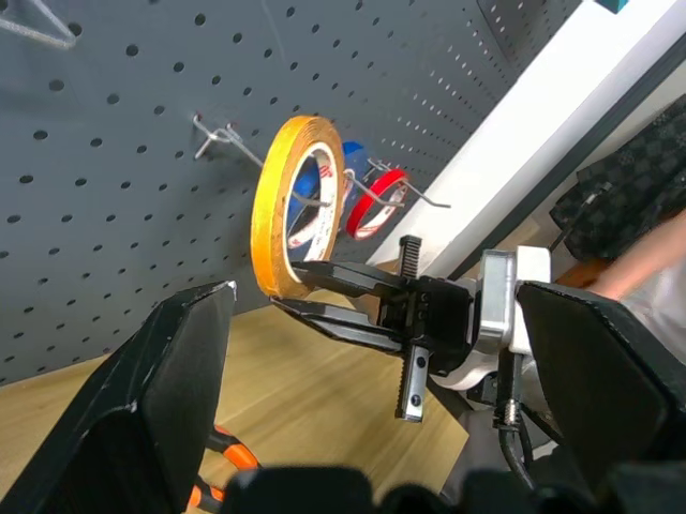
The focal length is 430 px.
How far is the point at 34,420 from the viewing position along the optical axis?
28.3cm

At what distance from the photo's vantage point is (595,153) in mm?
1083

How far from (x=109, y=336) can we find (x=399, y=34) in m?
0.31

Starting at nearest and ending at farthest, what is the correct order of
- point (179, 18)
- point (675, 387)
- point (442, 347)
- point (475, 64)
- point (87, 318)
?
point (675, 387) → point (179, 18) → point (442, 347) → point (87, 318) → point (475, 64)

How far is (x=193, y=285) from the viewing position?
354mm

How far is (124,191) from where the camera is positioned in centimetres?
23.0

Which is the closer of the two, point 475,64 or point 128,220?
point 128,220

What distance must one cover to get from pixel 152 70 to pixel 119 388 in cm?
17.2

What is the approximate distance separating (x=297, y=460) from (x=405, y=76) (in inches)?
13.55

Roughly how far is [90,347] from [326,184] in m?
0.22

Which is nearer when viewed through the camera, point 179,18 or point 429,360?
point 179,18

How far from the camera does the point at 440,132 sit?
477 mm

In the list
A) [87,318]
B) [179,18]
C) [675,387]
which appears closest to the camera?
[675,387]

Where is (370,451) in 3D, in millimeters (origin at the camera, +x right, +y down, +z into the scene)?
(28, 199, 433)

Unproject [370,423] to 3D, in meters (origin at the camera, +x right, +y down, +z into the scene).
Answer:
(0.030, 0.182, 0.464)

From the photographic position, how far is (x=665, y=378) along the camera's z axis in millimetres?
64

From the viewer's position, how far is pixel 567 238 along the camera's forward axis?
115.4 centimetres

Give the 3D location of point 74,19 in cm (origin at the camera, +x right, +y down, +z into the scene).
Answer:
(-9.8, -8.8, 15.3)

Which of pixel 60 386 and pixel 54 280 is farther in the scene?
pixel 60 386

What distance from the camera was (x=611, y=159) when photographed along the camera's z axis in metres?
1.06

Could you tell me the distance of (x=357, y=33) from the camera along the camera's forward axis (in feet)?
0.86

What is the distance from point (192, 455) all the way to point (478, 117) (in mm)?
536

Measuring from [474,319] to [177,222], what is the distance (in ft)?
0.64
